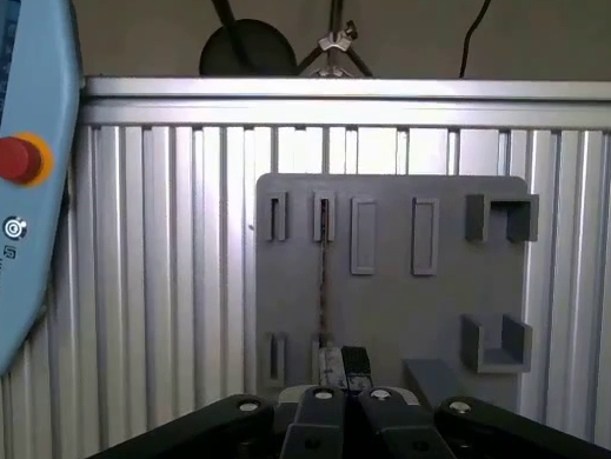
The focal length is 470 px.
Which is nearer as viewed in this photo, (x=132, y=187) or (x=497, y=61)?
(x=132, y=187)

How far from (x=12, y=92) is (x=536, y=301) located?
41.6cm

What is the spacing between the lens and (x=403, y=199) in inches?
13.92

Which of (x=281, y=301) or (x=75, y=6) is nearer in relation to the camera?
(x=281, y=301)

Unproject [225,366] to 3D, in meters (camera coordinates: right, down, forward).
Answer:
(-0.064, 0.110, 0.370)

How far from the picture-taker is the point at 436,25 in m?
1.105

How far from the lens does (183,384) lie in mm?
371

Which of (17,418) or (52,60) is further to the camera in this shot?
(17,418)

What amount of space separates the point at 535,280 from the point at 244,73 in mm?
930

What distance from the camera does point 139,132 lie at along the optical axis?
1.188 feet

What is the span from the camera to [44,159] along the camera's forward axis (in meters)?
0.323

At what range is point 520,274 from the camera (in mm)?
358

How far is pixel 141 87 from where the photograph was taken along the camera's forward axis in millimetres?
360

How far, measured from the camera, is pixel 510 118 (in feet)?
1.179

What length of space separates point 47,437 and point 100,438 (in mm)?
45

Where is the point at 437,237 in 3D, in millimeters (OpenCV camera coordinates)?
(99, 6, 348)

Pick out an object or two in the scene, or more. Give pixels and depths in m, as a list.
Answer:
- red button (14, 159): 0.305 m
- grey tray (399, 295): 0.358 m

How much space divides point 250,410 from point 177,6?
3.934 feet
